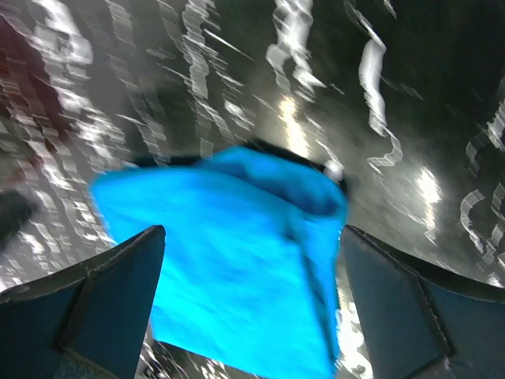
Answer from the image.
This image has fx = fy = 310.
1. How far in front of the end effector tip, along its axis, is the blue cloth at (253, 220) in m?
0.031 m ahead.
